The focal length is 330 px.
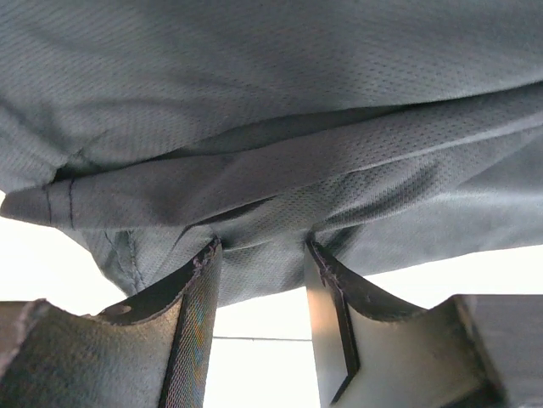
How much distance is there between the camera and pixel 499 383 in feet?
0.104

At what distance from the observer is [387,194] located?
0.118m

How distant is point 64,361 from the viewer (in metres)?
0.037

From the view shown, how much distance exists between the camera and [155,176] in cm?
11.1

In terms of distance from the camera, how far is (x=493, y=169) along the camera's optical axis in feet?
0.400

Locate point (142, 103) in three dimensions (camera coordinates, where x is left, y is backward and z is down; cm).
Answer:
(3.8, -9.6, -3.0)

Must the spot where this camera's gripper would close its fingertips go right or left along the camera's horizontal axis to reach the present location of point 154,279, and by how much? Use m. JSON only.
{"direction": "left", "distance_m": 0.048}

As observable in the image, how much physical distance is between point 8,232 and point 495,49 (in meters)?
0.180

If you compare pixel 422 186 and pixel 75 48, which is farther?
pixel 422 186

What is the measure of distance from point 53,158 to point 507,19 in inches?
5.28

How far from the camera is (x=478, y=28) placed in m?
0.084

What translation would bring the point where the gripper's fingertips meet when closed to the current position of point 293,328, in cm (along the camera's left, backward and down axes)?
(-2.0, -10.0, 7.4)

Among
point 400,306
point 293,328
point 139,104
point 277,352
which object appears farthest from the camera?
point 277,352

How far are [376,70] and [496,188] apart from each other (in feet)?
0.245

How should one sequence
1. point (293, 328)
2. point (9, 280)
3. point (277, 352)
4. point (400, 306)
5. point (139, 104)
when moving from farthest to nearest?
point (277, 352) > point (293, 328) > point (9, 280) > point (139, 104) > point (400, 306)

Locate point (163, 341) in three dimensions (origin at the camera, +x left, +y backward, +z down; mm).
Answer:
(20, -62, 25)

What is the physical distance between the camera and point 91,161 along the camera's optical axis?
10.9cm

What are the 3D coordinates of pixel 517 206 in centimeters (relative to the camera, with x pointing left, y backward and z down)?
(-10.2, -13.8, 0.0)

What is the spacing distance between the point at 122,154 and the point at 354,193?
0.256ft

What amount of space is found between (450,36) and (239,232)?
0.090 m

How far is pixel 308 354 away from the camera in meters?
0.300

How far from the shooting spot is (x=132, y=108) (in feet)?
0.318

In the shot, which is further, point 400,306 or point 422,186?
point 422,186

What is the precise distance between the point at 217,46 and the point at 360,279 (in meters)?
0.075

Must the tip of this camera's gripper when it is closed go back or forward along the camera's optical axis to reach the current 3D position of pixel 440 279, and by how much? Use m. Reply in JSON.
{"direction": "forward", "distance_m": 0.048}

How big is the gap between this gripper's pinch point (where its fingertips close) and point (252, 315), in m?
0.093

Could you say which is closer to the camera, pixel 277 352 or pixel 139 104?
pixel 139 104
